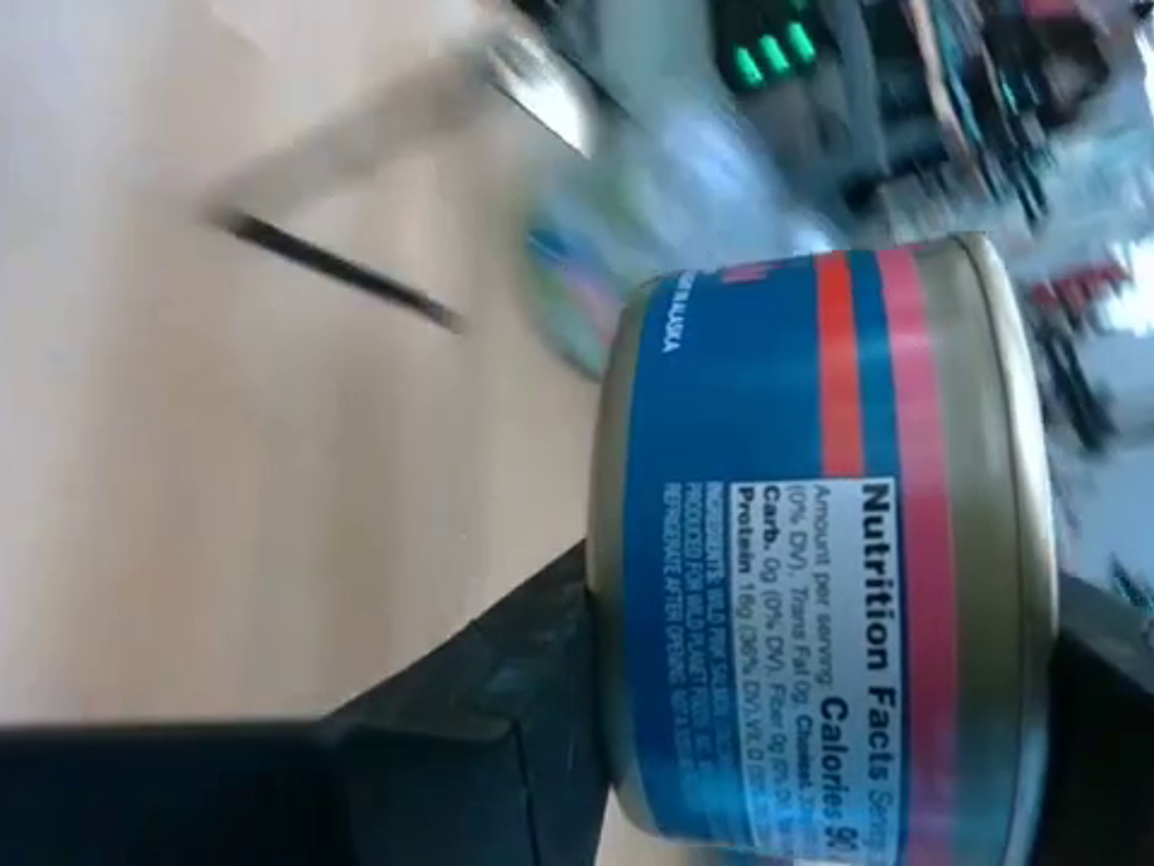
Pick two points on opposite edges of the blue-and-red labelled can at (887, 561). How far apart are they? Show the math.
Real size ≈ 4.4 cm
Edges: (598, 592), (1053, 544)
Size in the image = √((1053 − 598)² + (592 − 544)²) = 458 px
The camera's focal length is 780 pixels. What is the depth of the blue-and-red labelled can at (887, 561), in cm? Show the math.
Depth = focal length × real size / size in the image = 780 × 4.4 / 458 = 7.5 cm
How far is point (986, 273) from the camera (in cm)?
8.4
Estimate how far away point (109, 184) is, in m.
0.287
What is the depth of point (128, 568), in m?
0.268
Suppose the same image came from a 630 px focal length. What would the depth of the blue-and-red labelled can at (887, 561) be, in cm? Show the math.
Depth = focal length × real size / size in the image = 630 × 4.4 / 458 = 6.1 cm
